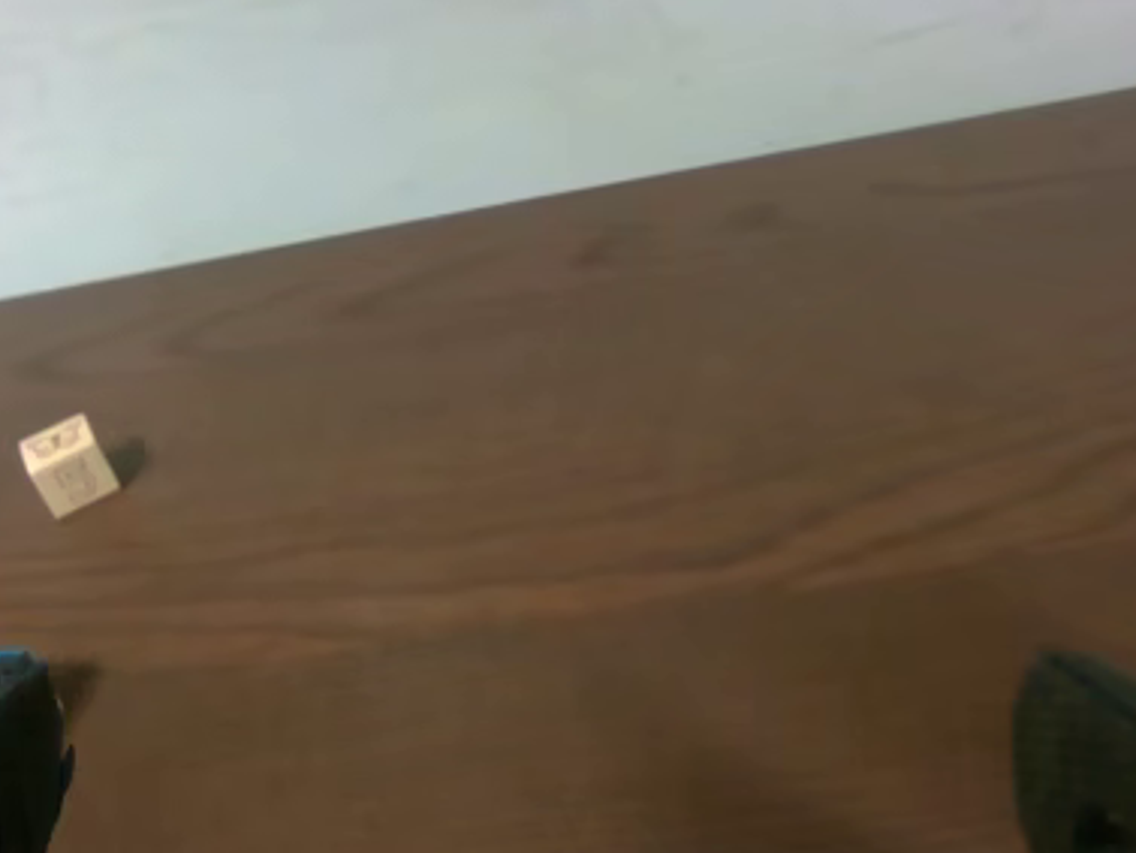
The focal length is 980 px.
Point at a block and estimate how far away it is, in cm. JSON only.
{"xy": [64, 462], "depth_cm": 42.6}
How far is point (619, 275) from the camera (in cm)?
51.5
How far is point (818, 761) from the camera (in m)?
0.268
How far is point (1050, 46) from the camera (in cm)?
58.2
